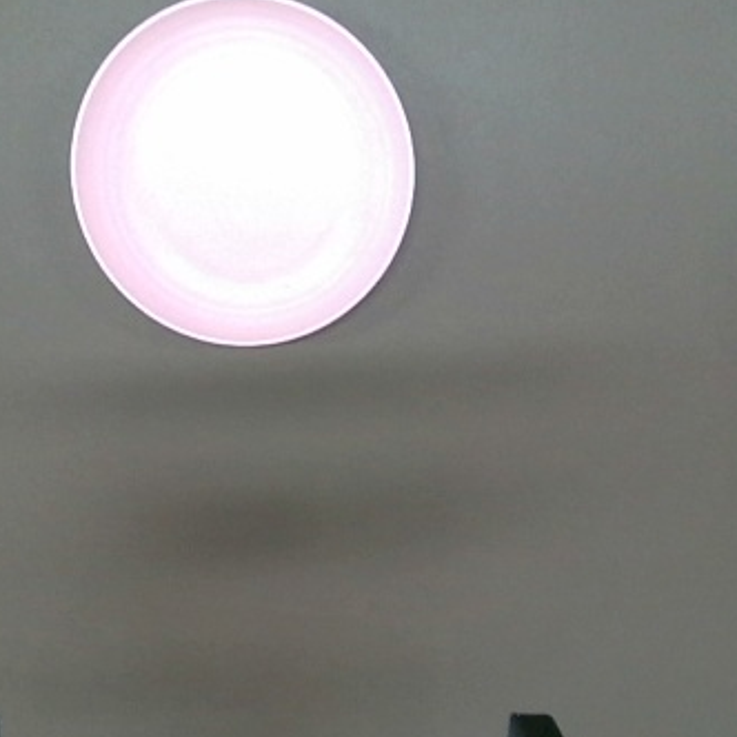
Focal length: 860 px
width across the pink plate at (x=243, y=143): 19.5 centimetres
